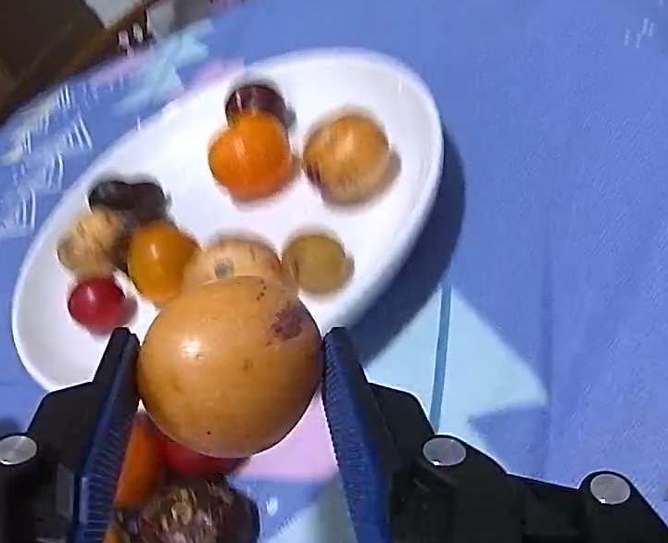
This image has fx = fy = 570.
Q: Which is closer: the point at (x=63, y=114), the point at (x=170, y=453)?
A: the point at (x=170, y=453)
Q: Which one is closer up, the point at (x=157, y=540) or the point at (x=371, y=120)?
A: the point at (x=157, y=540)
Q: The point at (x=276, y=89) and the point at (x=636, y=212): which one is nearer to the camera?
A: the point at (x=636, y=212)
Q: Estimate the camera's range to the point at (x=124, y=231).
A: 0.307 m
